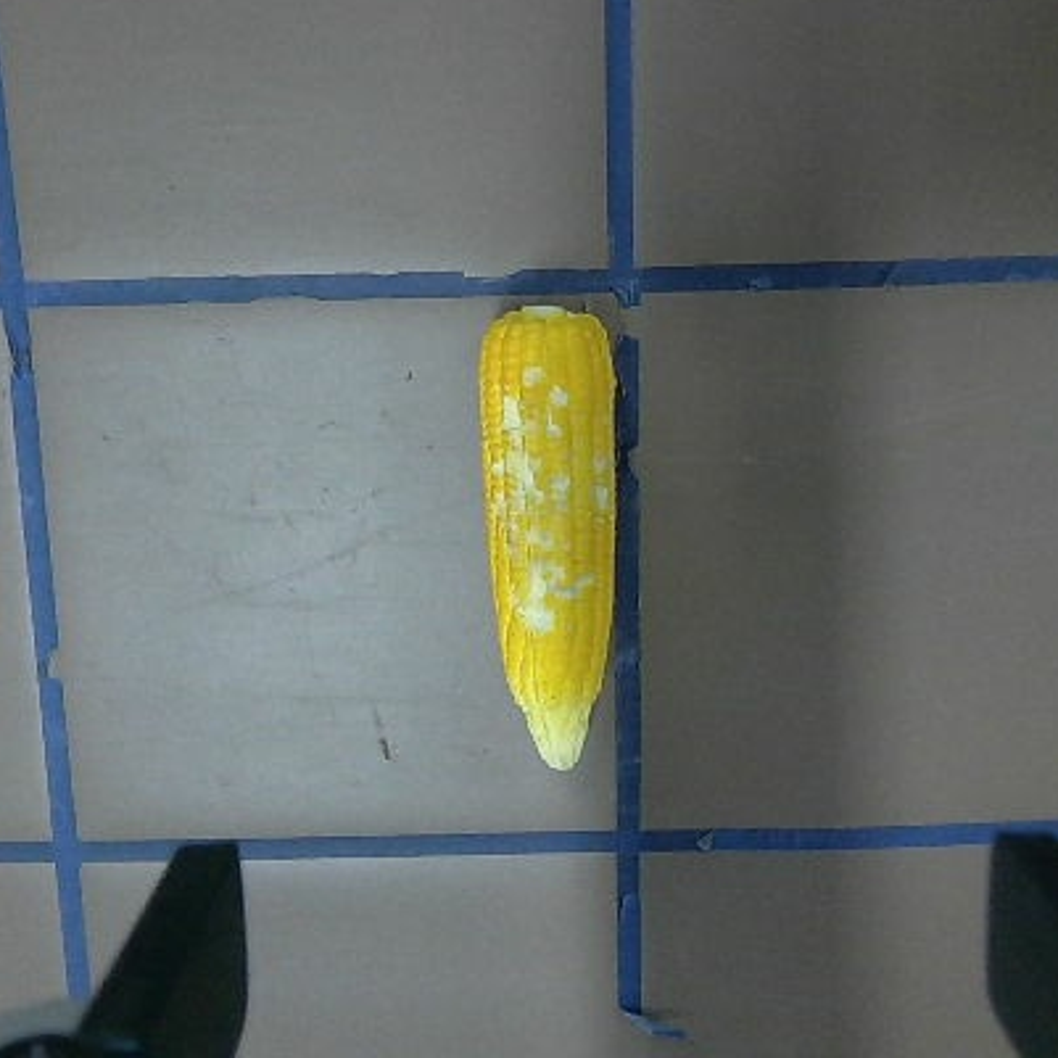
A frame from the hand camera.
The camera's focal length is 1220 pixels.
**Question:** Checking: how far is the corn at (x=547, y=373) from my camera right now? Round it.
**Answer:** 43 cm.

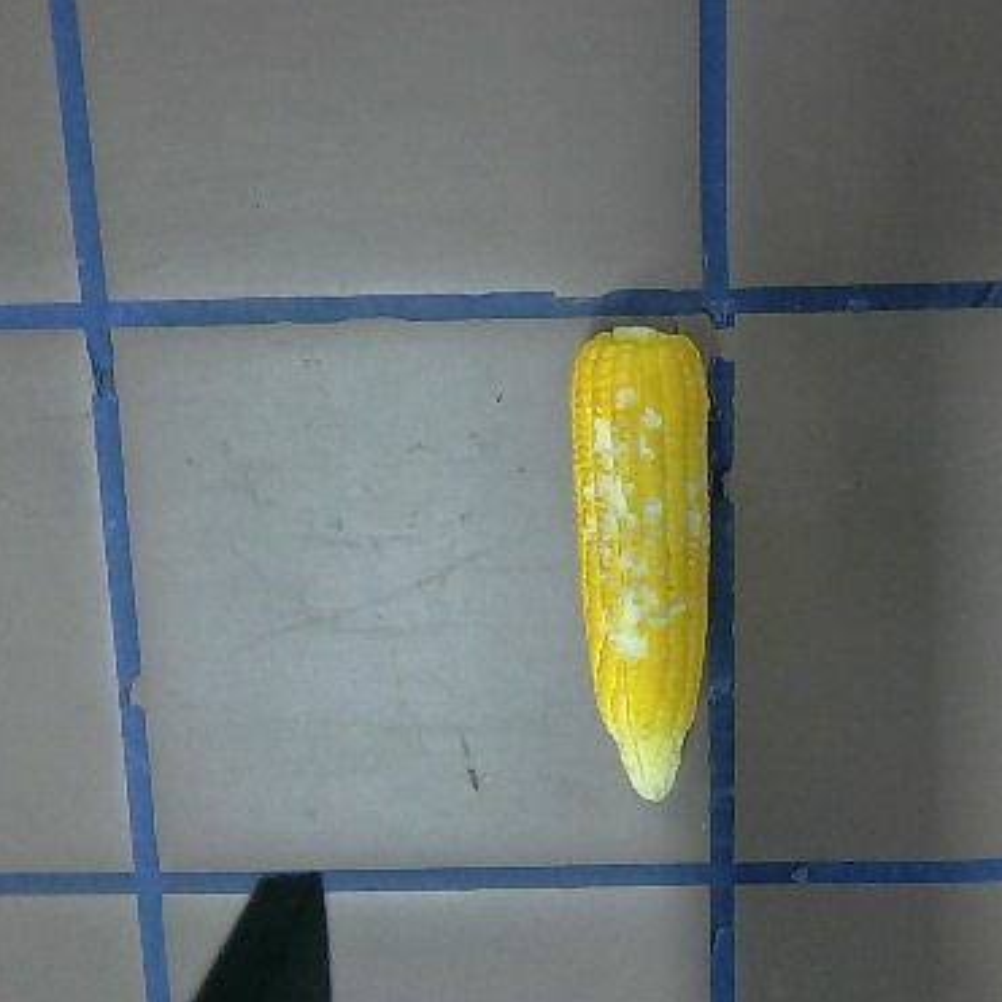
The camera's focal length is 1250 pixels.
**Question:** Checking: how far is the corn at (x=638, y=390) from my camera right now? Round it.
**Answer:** 43 cm.

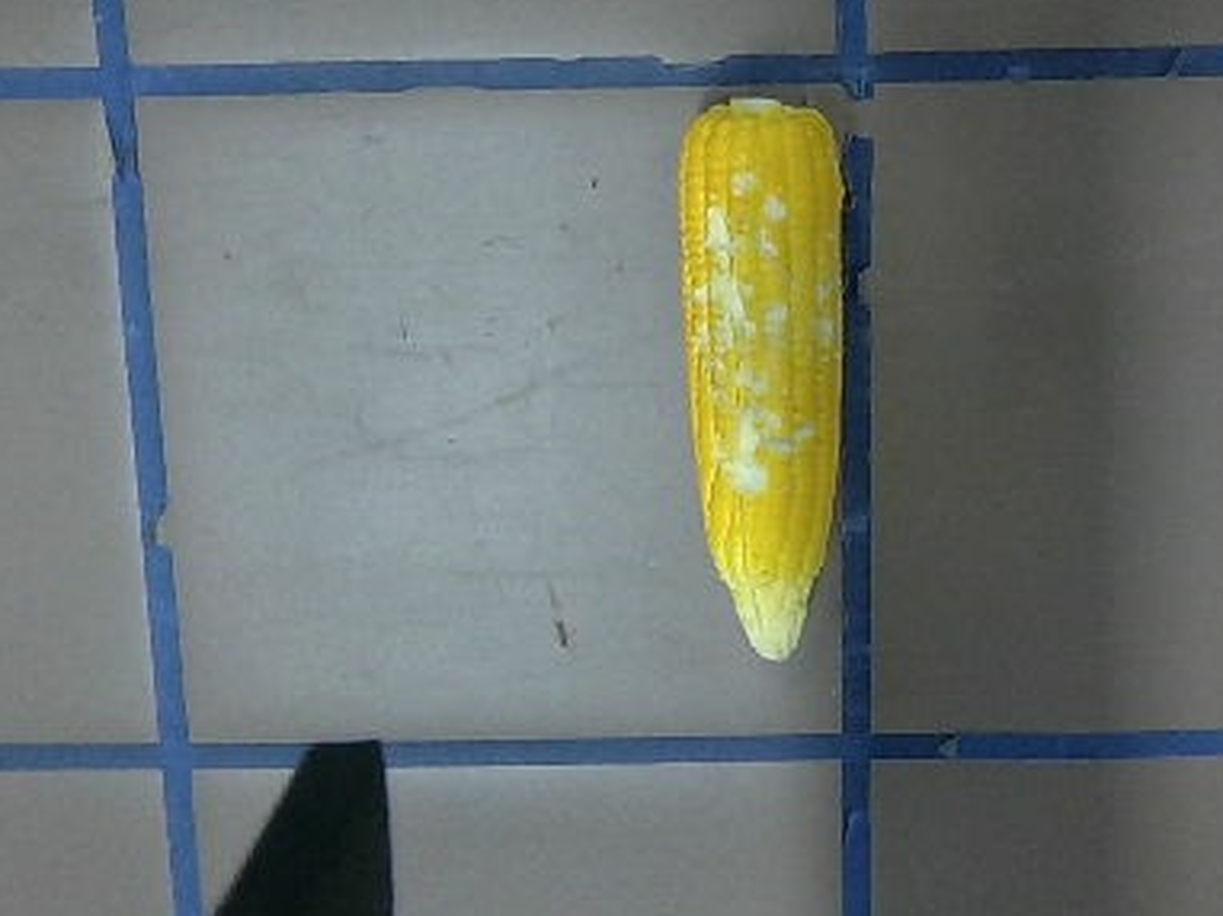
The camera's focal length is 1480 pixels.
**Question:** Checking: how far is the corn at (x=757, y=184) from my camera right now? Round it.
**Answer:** 43 cm.

